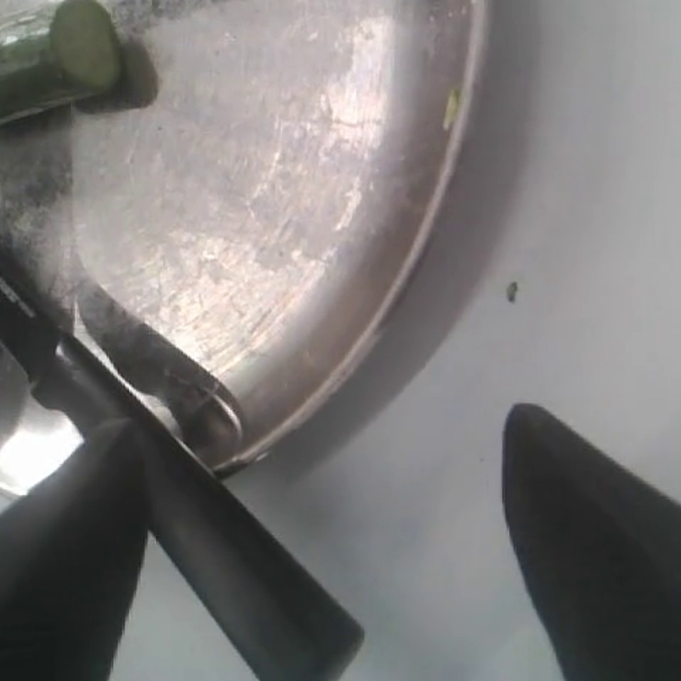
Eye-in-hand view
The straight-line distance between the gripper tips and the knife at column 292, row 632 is 35 mm.
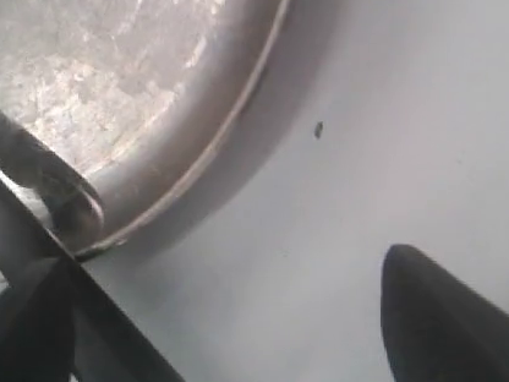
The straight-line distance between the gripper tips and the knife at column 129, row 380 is 50 mm.
